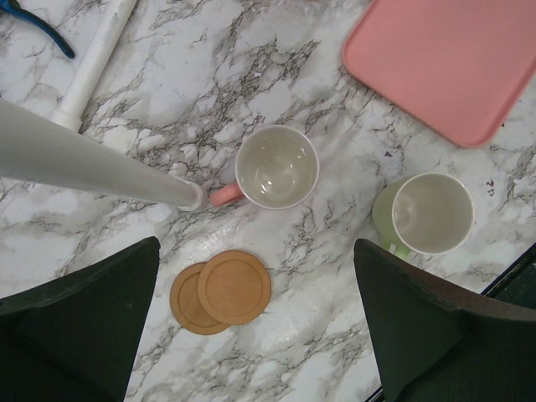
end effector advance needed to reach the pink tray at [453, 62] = 12.9 inches
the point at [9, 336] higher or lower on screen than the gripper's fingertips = Lower
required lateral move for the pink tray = Right
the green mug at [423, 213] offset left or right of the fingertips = Right 7.5 inches
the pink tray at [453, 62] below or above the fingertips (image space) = Above
